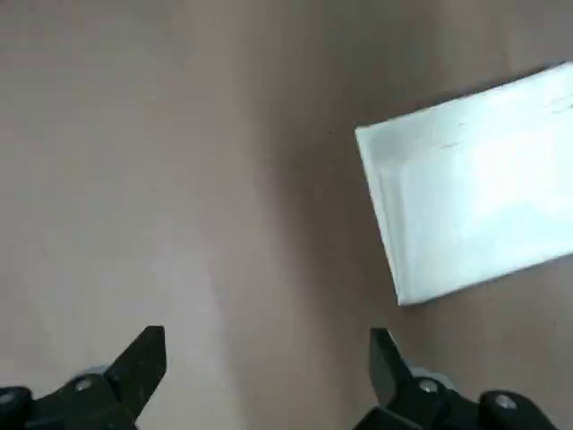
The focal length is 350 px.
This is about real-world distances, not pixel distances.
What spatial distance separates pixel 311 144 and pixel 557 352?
50.1cm

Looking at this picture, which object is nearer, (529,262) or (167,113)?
(167,113)

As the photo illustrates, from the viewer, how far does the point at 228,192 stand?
46.6 cm

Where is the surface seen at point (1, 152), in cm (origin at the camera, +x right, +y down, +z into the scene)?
(-36.1, -8.5, 43.4)

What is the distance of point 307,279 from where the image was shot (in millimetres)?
488

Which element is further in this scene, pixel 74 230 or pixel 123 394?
pixel 74 230

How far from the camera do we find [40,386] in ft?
1.54

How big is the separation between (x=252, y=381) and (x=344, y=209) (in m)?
0.28

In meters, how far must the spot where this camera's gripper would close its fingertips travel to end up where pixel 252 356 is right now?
0.37

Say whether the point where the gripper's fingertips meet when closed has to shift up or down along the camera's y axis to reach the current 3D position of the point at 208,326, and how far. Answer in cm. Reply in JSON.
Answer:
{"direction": "down", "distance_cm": 9.7}

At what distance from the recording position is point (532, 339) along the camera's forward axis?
53.2cm

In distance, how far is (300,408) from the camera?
0.51 metres

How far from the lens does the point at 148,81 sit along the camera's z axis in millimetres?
442

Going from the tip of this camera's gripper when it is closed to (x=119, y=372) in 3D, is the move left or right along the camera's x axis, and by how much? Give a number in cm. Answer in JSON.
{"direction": "left", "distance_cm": 4.4}

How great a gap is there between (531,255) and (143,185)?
1.858 feet

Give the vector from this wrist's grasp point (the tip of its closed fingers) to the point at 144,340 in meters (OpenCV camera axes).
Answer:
(-0.043, -0.008, -0.034)

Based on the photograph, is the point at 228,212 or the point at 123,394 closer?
the point at 123,394

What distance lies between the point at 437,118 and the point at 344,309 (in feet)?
0.98

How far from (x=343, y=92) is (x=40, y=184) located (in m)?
0.41

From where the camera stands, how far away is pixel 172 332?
0.48 metres

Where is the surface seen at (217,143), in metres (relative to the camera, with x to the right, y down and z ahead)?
(-0.093, -0.100, 0.458)

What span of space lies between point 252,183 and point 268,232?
0.230 feet

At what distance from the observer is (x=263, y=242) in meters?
0.48

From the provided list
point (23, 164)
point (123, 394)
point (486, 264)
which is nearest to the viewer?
point (123, 394)

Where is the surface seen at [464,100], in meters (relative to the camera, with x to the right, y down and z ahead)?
(0.245, -0.166, 0.480)

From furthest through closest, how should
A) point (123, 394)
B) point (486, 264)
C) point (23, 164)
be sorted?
point (486, 264) > point (23, 164) > point (123, 394)

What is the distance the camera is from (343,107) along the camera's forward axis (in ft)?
1.54
